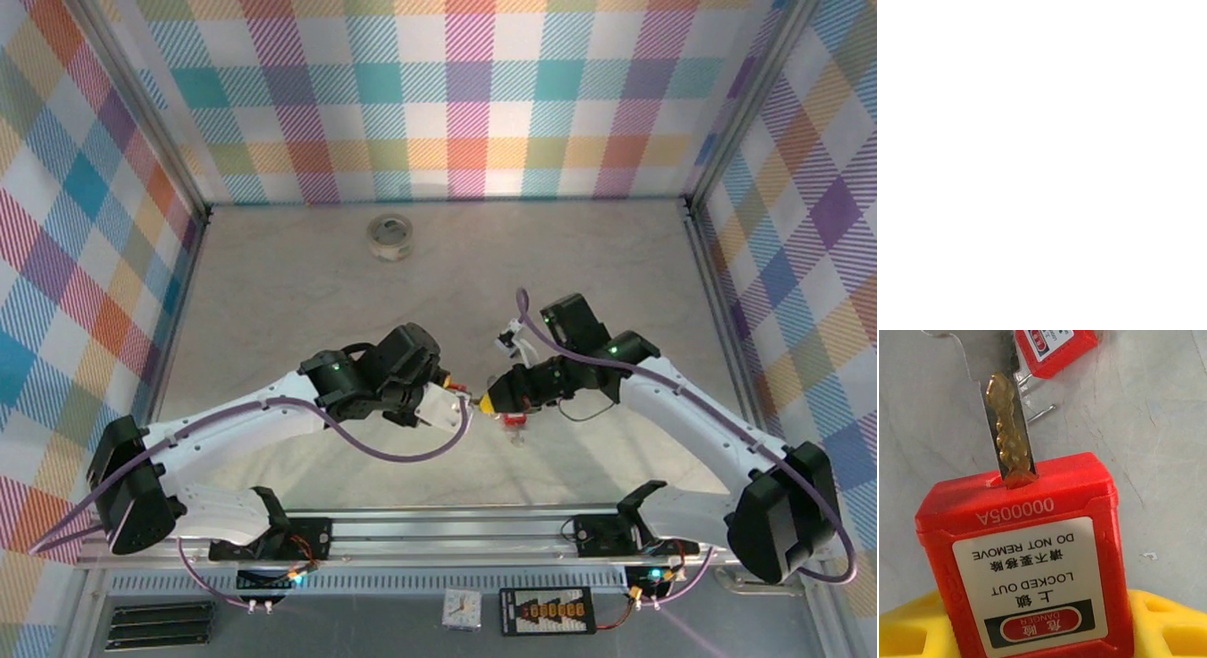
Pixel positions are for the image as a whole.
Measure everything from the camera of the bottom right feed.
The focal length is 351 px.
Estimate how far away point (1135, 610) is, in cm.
7.7
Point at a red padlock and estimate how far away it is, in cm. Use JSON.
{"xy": [1034, 567], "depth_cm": 6.7}
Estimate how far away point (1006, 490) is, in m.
0.068
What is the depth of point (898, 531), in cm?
35.5
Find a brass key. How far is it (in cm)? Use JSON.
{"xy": [1008, 437], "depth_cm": 6.6}
